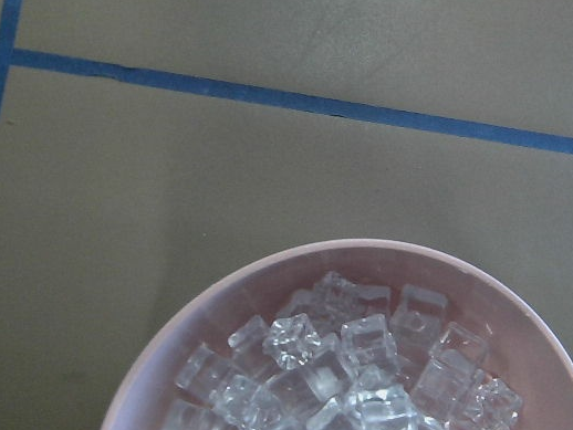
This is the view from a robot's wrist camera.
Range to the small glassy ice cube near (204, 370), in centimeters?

23.8 centimeters.

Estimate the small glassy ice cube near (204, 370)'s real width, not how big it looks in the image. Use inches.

0.7 inches.

